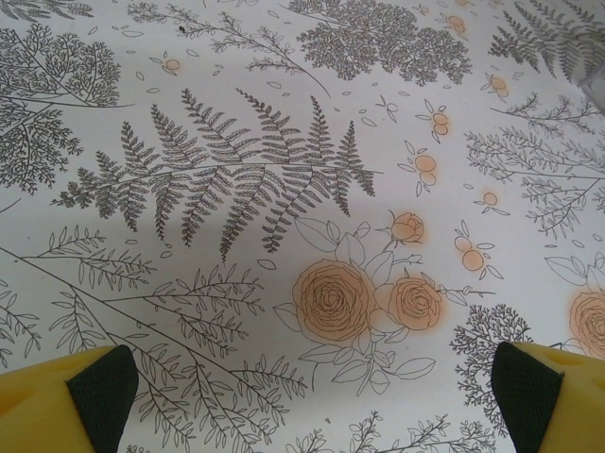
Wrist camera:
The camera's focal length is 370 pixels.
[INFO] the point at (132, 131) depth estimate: 190 mm
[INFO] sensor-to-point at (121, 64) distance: 205 mm
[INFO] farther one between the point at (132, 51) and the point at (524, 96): the point at (524, 96)
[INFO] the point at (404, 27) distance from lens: 257 mm
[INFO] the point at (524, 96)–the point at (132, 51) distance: 254 mm
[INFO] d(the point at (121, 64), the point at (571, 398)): 239 mm
